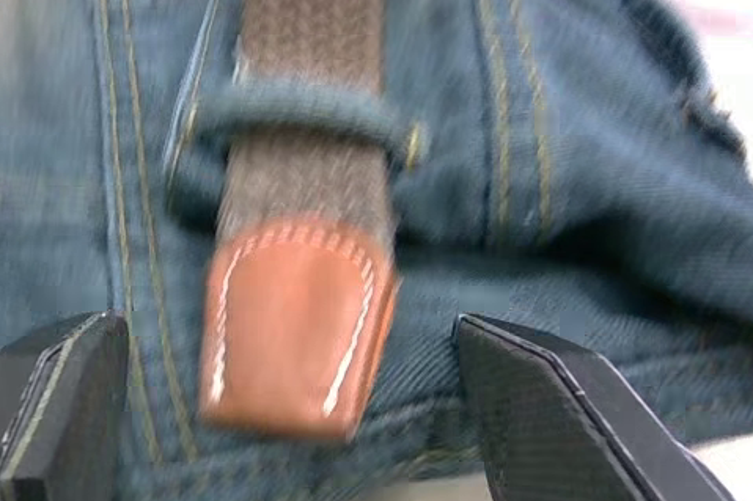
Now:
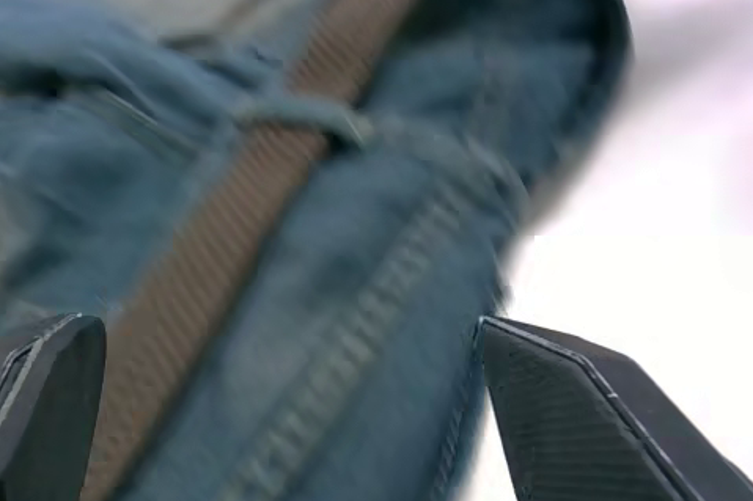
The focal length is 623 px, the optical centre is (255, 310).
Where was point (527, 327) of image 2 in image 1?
on the gripper
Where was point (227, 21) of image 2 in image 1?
out of view
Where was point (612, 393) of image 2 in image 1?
on the gripper
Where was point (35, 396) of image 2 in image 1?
on the gripper
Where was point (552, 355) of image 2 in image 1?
on the gripper
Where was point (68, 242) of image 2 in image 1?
out of view
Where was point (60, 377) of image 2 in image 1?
on the gripper
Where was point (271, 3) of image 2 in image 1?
out of view
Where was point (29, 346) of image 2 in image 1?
on the gripper
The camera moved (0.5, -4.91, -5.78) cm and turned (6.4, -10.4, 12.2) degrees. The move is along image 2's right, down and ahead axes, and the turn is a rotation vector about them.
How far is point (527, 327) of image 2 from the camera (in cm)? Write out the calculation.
Match in image 1: it moves with the camera, so can't triangulate
Estimated depth ≈ 9.1 cm
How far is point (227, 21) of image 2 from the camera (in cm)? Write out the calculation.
Match in image 1: out of view, so can't triangulate
Estimated depth ≈ 35.0 cm
